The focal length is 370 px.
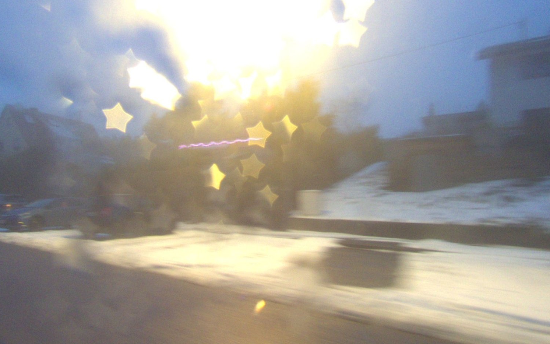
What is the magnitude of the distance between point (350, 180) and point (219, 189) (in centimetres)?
612

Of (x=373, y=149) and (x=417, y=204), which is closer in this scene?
(x=417, y=204)

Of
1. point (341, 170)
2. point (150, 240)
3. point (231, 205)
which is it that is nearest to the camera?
point (150, 240)

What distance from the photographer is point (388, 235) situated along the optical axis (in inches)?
458

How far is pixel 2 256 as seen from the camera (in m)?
8.36

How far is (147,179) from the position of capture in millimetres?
17210

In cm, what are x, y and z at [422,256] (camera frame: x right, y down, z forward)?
(350, 198, 906)

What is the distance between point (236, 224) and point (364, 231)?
5.01 meters

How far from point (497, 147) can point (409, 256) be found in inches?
257

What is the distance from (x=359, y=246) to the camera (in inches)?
411

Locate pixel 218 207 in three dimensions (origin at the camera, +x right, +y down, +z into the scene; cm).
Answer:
(-235, 143, 1494)

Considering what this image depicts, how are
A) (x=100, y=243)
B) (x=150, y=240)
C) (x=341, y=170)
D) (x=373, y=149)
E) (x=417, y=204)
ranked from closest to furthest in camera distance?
(x=100, y=243)
(x=150, y=240)
(x=417, y=204)
(x=341, y=170)
(x=373, y=149)

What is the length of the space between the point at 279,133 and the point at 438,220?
899 centimetres

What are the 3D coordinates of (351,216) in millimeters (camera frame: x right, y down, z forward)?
(2573, 1485, 12709)

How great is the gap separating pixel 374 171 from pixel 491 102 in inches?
432

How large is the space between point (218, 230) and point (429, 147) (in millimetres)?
8566

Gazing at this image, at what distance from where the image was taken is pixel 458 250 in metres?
9.22

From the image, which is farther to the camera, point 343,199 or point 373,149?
point 373,149

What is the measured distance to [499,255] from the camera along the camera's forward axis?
28.5 feet

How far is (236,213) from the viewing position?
48.4ft

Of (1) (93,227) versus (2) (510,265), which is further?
(1) (93,227)

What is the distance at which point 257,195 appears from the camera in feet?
45.0

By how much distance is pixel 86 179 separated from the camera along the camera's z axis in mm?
19813
